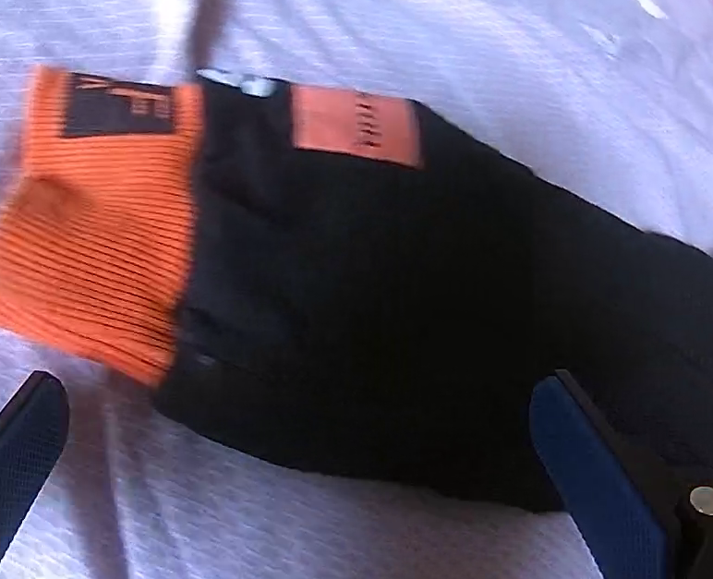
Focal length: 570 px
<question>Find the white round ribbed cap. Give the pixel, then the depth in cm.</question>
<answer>No white round ribbed cap visible.</answer>
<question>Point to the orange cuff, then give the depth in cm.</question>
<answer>(94, 227), 12.7 centimeters</answer>
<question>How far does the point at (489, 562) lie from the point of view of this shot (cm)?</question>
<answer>15.8</answer>
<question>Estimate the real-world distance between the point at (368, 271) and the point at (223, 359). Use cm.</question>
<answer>4.9</answer>
